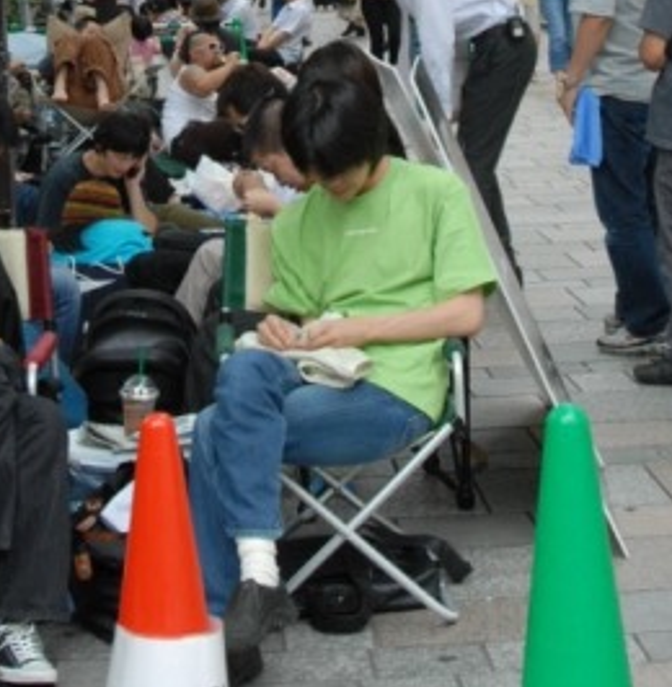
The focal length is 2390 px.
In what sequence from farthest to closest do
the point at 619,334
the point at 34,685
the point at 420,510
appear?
the point at 619,334 > the point at 420,510 > the point at 34,685

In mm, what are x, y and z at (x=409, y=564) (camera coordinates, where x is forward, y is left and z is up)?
(6258, -191, -575)

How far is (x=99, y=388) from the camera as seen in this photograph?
24.3 ft

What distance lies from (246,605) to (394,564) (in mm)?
785

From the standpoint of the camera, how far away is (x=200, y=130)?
10.3 metres

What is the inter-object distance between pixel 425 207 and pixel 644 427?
7.32 ft

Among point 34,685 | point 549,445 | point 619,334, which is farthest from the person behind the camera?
point 619,334

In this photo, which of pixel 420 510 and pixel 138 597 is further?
pixel 420 510

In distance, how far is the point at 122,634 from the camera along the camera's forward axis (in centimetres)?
453

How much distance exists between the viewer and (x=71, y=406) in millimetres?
7342

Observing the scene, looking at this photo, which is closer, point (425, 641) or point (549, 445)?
point (549, 445)

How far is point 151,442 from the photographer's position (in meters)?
4.57

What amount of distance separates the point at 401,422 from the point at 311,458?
0.24m

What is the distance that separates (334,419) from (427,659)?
0.62 m

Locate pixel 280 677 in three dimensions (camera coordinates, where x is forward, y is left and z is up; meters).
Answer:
(5.69, 0.13, -0.79)

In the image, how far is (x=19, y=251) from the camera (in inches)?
277

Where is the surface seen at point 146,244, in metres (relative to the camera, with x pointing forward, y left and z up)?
(8.70, 0.69, 0.36)

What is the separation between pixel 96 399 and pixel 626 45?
2.79 meters

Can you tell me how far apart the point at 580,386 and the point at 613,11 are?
141 centimetres

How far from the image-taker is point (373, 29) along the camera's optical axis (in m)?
18.8

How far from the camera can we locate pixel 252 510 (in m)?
5.52

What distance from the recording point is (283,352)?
19.5ft

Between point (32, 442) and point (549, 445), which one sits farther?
point (32, 442)
